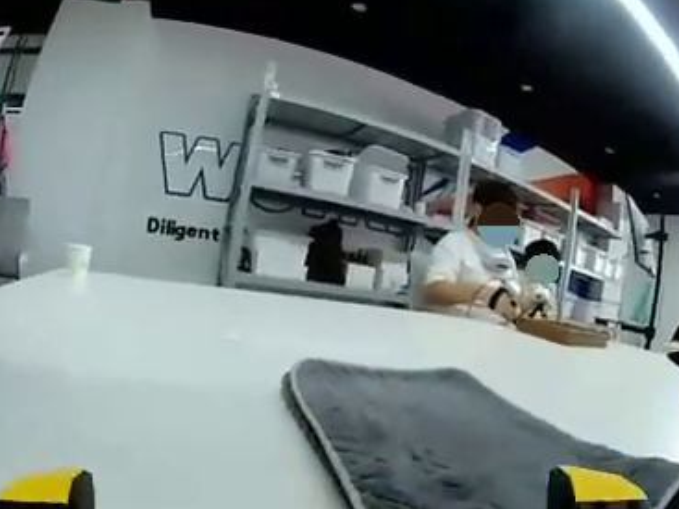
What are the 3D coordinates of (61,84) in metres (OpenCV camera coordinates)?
(-1.892, -1.277, 2.051)

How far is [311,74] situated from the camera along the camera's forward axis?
2.986 m

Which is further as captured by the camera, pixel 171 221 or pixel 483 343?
pixel 171 221

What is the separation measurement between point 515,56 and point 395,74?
1.097 metres

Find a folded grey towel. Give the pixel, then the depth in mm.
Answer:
(457, 461), 237 mm

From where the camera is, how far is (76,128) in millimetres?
2149

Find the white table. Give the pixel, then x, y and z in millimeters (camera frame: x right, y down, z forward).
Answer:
(143, 397), at (-164, 116, 282)

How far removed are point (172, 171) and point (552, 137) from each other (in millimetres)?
3819

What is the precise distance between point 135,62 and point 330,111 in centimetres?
146.0

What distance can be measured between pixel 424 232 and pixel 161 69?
8.229 feet

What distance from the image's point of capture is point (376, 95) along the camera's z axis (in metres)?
3.210

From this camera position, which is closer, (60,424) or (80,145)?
(60,424)

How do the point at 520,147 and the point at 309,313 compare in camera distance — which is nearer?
the point at 309,313

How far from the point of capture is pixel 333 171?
2391 millimetres

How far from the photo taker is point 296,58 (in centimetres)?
293.4

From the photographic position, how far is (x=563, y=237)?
3.429m

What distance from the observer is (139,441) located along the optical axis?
0.698 ft

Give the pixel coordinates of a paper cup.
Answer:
(78, 256)

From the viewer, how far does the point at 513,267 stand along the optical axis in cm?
170.0

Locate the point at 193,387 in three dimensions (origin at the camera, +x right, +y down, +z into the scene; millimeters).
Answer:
(-136, 122, 332)
